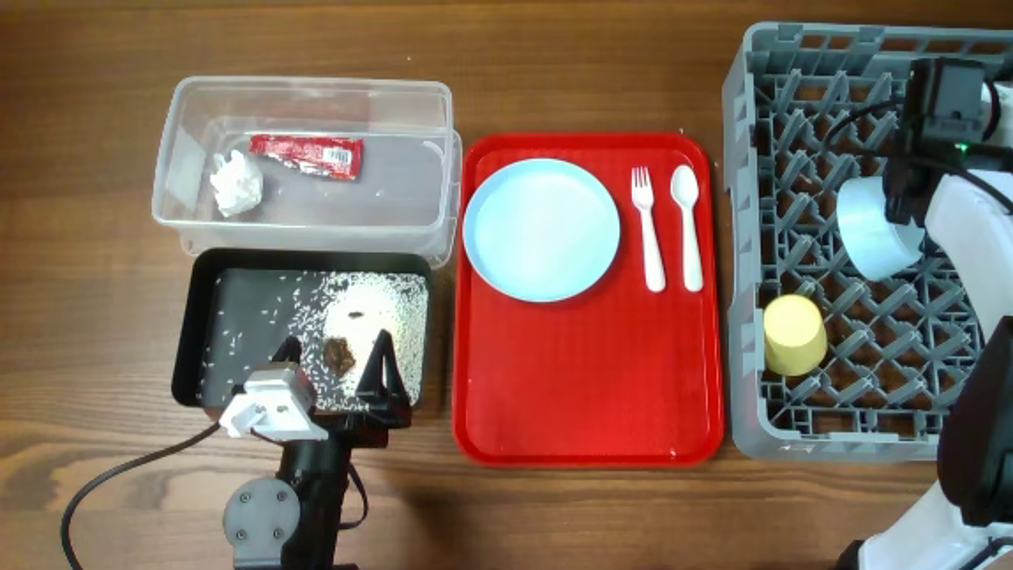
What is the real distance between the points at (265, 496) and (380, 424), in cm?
14.1
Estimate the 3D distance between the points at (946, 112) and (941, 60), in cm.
4.3
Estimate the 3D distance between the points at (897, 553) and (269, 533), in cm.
47.7
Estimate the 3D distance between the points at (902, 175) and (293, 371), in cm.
56.5
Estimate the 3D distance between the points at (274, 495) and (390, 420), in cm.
14.5
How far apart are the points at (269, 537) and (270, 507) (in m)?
0.022
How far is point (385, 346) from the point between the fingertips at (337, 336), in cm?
5.7
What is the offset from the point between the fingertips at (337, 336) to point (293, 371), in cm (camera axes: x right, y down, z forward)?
-4.5, 3.4, 1.1
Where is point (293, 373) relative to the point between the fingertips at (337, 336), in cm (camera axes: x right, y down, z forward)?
-4.5, 3.5, 1.1
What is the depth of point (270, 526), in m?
0.585
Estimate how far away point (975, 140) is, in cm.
67.2
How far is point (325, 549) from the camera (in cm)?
66.1
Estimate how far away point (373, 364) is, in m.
0.702
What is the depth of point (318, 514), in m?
0.632
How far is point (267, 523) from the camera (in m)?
0.586
